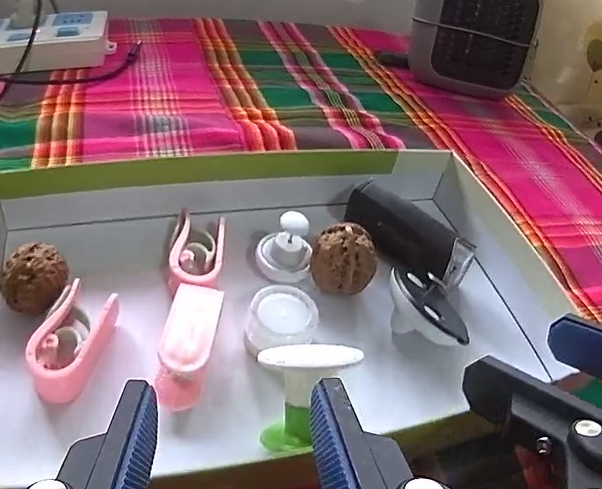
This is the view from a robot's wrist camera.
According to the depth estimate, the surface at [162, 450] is 16.1 centimeters from the camera.
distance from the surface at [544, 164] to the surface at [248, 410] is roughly 32.1 centimeters
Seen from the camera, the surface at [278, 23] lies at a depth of 50.0 centimeters.
